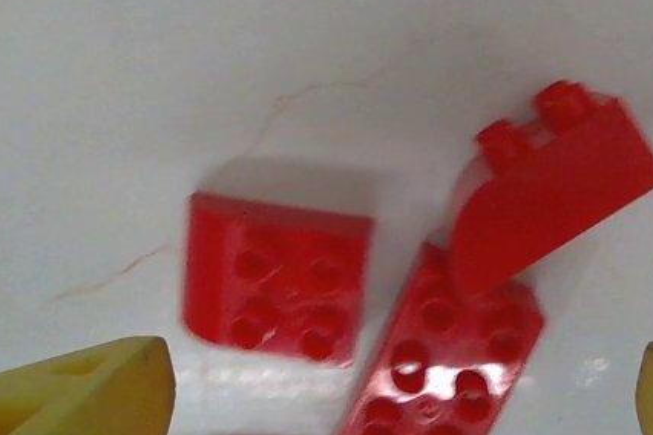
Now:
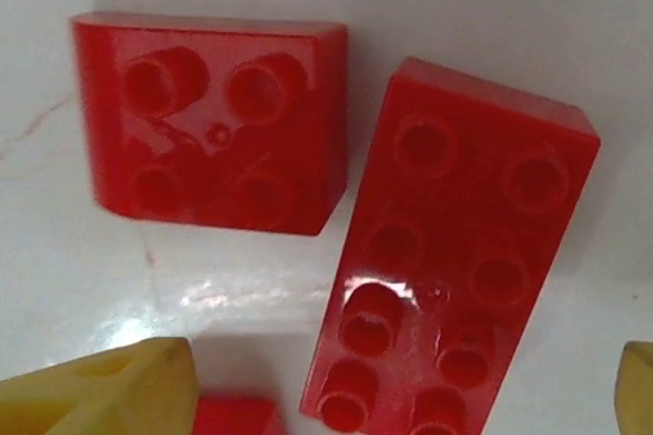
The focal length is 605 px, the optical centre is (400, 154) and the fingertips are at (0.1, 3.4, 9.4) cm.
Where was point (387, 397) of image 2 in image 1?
out of view
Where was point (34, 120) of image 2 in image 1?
[134, 261]
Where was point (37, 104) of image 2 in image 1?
[139, 250]
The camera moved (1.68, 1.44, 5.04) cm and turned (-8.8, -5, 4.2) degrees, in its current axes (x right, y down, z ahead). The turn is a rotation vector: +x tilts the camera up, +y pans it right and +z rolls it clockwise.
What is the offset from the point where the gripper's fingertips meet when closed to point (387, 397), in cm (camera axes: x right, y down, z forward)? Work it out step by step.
Match in image 1: out of view, so can't triangulate
Depth by eye: about 10.2 cm
Right of the camera = (x - centre x) * depth / focal length = (387 - 400) * 10.2 / 605 = -0.2 cm
Down from the camera = (y - centre y) * depth / focal length = (397 - 154) * 10.2 / 605 = 4.1 cm
Offset = (right, down, depth) - fingertips = (-0.2, 4.1, 10.2) - (0.1, 3.4, 9.4) = (-0.3, 0.7, 0.8) cm
Would closing now pinch that exact spot? maybe
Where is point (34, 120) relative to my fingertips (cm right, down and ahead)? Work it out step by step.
Match in image 1: (134, 261)
Lens distortion: small
Corrected for the turn = (134, 261) rotated by (8.8, 5, -4.2) degrees = (203, 181)
Disparity in x = 203 - 34 = 169 px
Pixels from centre = 203 - 400 = -197 px
Depth = (focal length * move right - pixels from centre * move ahead) / disparity = (605 * 1.68 - (-197) * 5.04) / 169 = (1016.4 - (-992.88)) / 169 = 2009.28 / 169 = 11.9 cm
Right of the camera = (x - centre x) * depth / focal length = (34 - 400) * 11.9 / 605 = -7.2 cm
Down from the camera = (y - centre y) * depth / focal length = (120 - 154) * 11.9 / 605 = -0.7 cm
Offset = (right, down, depth) - fingertips = (-7.2, -0.7, 11.9) - (0.1, 3.4, 9.4) = (-7.3, -4.1, 2.5) cm
Would closing now pinch that exact spot? no
